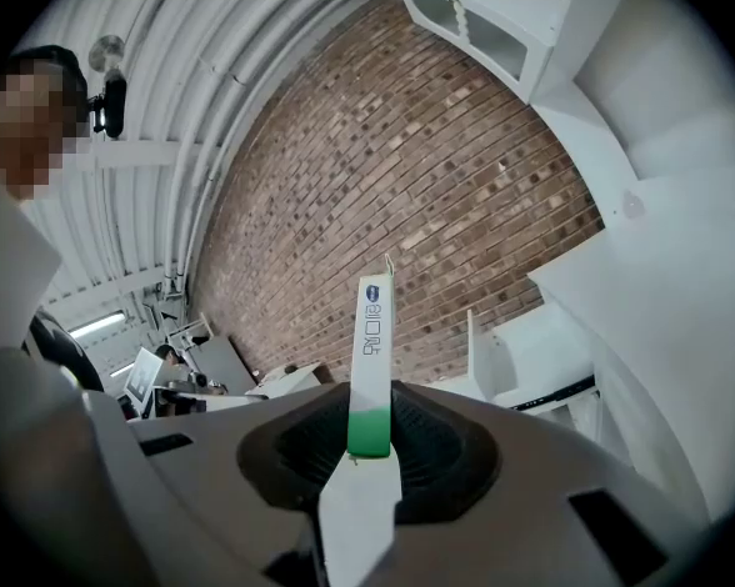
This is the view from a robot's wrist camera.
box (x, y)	[371, 347]
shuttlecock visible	No
